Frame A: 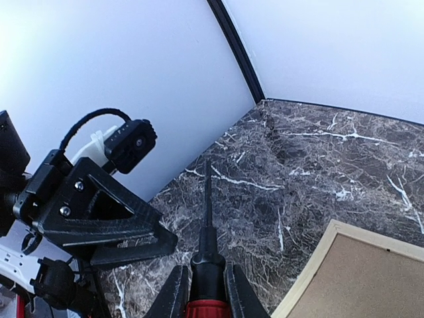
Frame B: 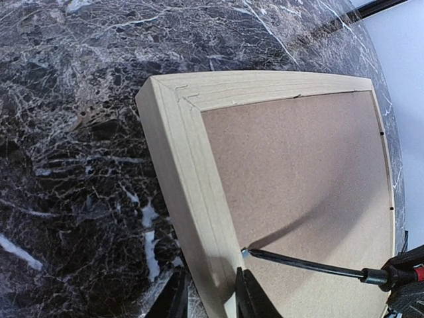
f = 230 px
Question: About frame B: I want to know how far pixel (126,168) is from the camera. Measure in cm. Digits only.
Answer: 10.0

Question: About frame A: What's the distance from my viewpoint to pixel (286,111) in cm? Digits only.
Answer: 60.3

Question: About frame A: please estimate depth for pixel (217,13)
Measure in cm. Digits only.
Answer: 58.9

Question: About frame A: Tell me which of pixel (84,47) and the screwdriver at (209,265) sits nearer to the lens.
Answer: screwdriver at (209,265)

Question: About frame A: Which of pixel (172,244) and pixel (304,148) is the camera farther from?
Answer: pixel (304,148)

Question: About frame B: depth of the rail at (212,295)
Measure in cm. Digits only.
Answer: 9.7

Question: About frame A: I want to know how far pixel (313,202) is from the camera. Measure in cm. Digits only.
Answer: 35.9

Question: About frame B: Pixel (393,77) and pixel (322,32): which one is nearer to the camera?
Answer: pixel (322,32)

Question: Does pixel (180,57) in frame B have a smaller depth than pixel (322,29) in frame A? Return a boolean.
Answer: True

